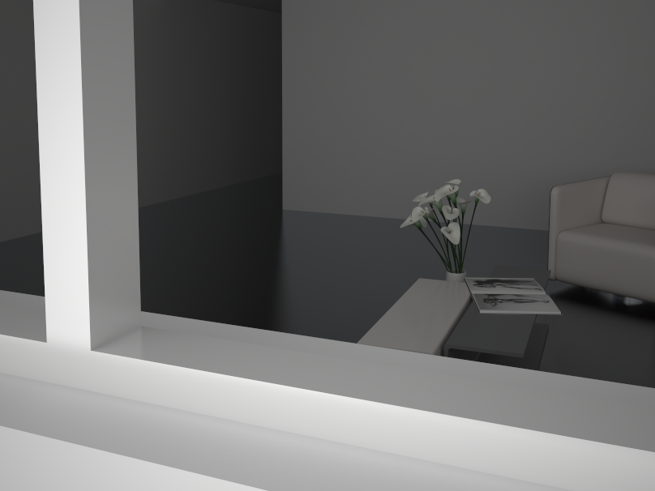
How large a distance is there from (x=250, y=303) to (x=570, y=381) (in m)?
3.35

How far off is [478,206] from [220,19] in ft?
13.3

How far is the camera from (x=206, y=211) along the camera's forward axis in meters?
7.28

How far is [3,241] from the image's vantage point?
5953 millimetres

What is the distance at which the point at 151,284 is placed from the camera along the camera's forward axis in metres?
4.71

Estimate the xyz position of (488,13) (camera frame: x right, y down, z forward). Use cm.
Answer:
(143, -206, 611)

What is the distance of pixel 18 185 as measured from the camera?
6.00m

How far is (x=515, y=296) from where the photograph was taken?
3.31 metres

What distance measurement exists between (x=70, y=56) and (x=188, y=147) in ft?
24.0

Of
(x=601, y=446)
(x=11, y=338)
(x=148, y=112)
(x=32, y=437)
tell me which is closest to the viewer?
(x=601, y=446)

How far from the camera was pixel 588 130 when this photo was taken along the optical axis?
6.00m

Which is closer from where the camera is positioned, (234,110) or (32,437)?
(32,437)

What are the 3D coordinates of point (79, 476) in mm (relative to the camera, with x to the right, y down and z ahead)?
(-507, 466, 1553)

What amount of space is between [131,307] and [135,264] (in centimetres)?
6

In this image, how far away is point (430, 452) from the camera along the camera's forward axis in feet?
2.83

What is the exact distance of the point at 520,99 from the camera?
20.2 ft

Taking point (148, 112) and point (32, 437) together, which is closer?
point (32, 437)

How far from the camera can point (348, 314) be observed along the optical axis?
411 centimetres

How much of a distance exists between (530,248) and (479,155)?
3.80 feet

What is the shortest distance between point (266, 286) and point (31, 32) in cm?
317

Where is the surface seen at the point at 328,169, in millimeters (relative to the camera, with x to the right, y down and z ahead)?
(12, -753, 7058)

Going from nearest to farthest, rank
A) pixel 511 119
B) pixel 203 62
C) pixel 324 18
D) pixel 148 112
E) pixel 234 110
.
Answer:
pixel 511 119 → pixel 324 18 → pixel 148 112 → pixel 203 62 → pixel 234 110

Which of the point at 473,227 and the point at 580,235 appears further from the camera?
the point at 473,227
